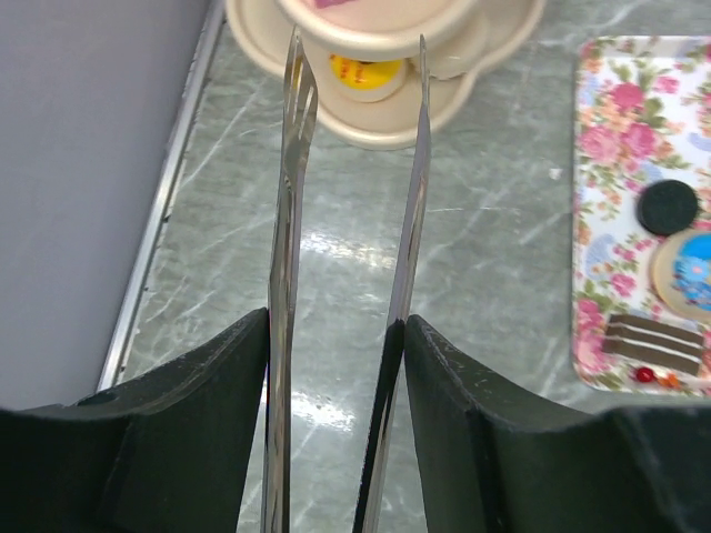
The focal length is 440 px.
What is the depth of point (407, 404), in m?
0.372
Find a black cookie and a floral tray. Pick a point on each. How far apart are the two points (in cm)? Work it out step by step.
Black cookie: at (668, 205), depth: about 35.0 cm
Floral tray: at (642, 122), depth: about 37.1 cm
Offset in the image plane: about 7.5 cm
Depth offset = 37.1 - 35.0 = 2.1 cm
Straight-line distance = sqrt(offset in the image plane^2 + depth offset^2) = sqrt(7.5^2 + 2.1^2) = 7.8 cm
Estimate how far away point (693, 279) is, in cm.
32.3
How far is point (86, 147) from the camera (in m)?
0.337
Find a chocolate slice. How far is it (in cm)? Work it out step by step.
Position in the image: (648, 341)
Edges: (649, 363), (659, 324)
Apparent span = sqrt((659 - 649)^2 + (363 - 324)^2) = 40 px
Real span: about 3.2 cm
Distance from the camera = focal length * real span / apparent span = 440 * 3.2 / 40 = 35.2 cm
